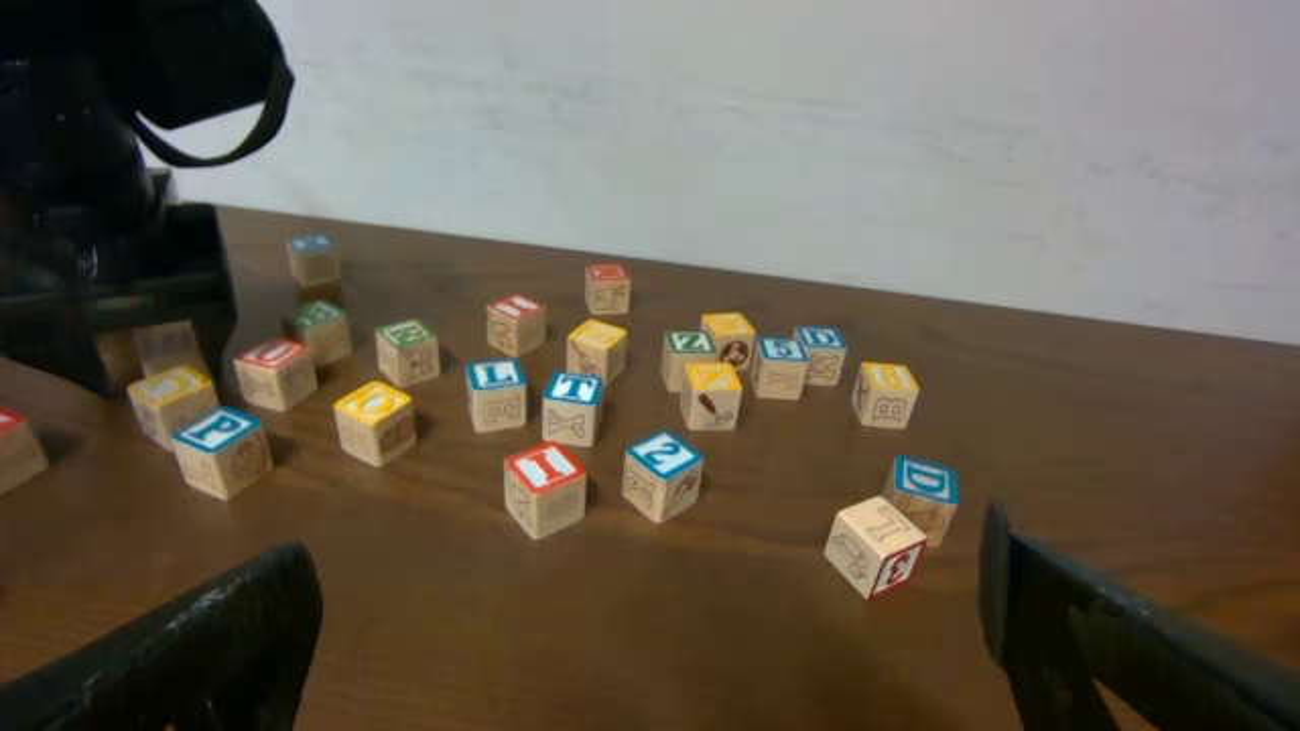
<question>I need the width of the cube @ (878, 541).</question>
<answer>4.7 centimetres</answer>
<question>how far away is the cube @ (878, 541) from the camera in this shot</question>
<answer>29.7 centimetres</answer>
